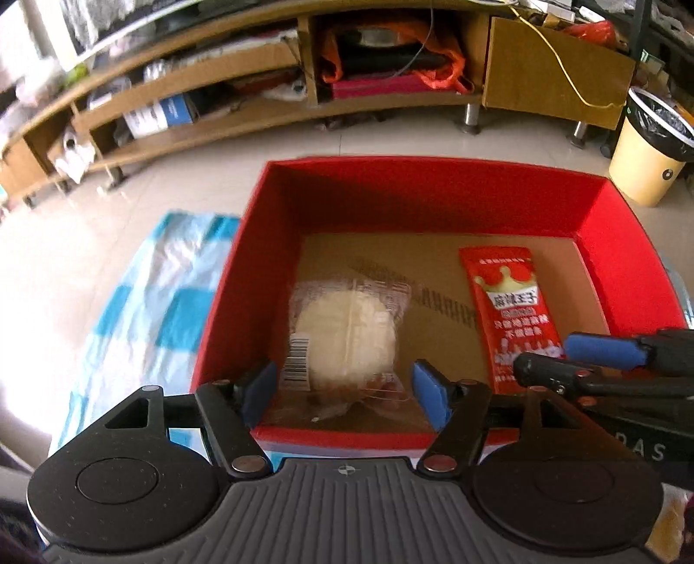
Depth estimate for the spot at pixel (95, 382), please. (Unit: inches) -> 8.0 in
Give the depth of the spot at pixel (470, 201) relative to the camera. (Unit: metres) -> 0.232 m
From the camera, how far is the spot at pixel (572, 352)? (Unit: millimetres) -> 161 mm
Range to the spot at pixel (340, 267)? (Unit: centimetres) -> 24.1 cm
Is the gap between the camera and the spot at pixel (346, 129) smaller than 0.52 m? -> nope
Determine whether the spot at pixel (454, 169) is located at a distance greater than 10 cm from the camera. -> yep
